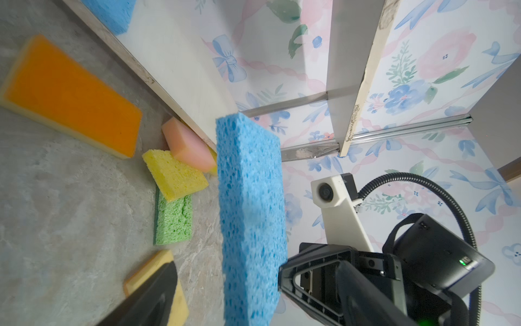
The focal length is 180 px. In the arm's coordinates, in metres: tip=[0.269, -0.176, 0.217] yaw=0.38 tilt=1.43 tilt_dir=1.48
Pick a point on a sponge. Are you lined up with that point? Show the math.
Sponge: pixel (249, 211)
Spot straight below the gripper: (5, 287)
Gap right in the picture ~ -0.002 m
Gap up in the picture ~ 0.031 m
Picture right, in the arm's axes = (cos(yaw), sin(yaw)) = (cos(0.38), sin(0.38)) = (0.929, 0.371)
Picture up, in the arm's axes = (-sin(yaw), cos(yaw)) = (-0.371, 0.929)
Move = gap right * picture right + gap up * picture up = -0.002 * (0.929, 0.371) + 0.031 * (-0.371, 0.929) = (-0.013, 0.028) m
New position = tip + move = (0.269, -0.176) + (-0.013, 0.028) = (0.256, -0.148) m
Distance to move = sqrt((-0.013)**2 + 0.028**2) = 0.031 m
Lined up (within 0.02 m)? 0.031 >= 0.02, so no
